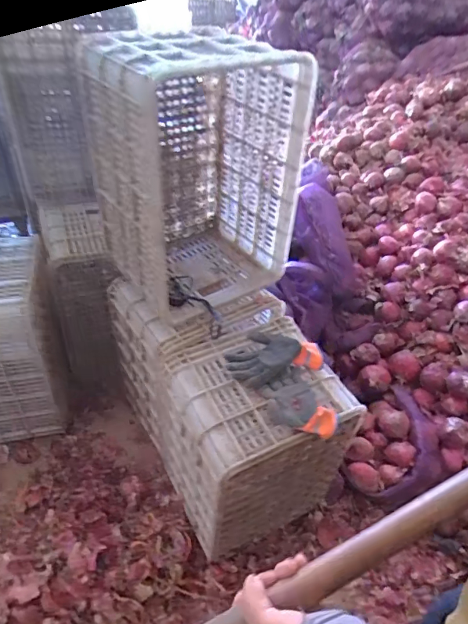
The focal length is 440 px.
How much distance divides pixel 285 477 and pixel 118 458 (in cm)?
62.7

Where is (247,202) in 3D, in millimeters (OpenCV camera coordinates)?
(36, -287, 1164)

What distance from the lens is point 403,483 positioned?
122.0 centimetres

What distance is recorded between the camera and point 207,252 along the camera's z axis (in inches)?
47.75

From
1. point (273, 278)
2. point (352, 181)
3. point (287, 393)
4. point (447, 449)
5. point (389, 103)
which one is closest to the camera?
point (287, 393)

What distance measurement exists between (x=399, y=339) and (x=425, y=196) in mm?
605

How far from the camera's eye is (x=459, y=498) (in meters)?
0.468

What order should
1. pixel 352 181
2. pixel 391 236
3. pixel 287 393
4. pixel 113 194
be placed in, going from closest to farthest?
1. pixel 287 393
2. pixel 113 194
3. pixel 391 236
4. pixel 352 181

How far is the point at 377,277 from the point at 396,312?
0.165m

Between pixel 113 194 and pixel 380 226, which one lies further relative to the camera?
pixel 380 226

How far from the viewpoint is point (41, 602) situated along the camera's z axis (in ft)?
2.928

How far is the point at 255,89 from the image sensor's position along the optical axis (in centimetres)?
94.0

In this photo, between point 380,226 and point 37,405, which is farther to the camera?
point 380,226

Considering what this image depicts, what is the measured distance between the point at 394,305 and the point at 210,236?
0.704m

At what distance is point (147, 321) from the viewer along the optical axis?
1.065 m

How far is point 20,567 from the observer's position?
944mm

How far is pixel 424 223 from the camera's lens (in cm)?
167.2

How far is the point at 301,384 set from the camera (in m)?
0.901

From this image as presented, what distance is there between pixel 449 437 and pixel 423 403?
0.458 feet

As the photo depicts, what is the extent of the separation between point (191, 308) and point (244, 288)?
16.9 cm

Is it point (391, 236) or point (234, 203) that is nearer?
point (234, 203)

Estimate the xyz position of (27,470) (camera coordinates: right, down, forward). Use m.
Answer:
(-0.610, 0.466, 1.306)

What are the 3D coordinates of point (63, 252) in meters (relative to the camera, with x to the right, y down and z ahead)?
(-0.488, -0.171, 1.270)
